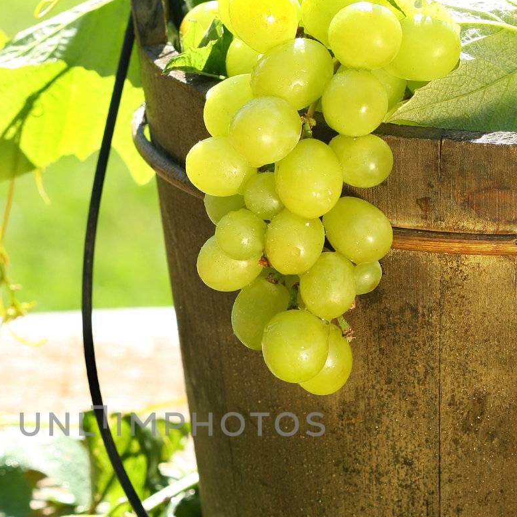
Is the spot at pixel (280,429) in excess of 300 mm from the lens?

Yes.

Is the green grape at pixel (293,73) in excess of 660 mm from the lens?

No.

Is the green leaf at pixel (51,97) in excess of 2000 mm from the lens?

No.

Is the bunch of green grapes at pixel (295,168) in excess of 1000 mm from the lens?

No.

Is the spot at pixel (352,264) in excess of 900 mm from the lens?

No.

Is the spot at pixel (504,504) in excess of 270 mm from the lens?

Yes.

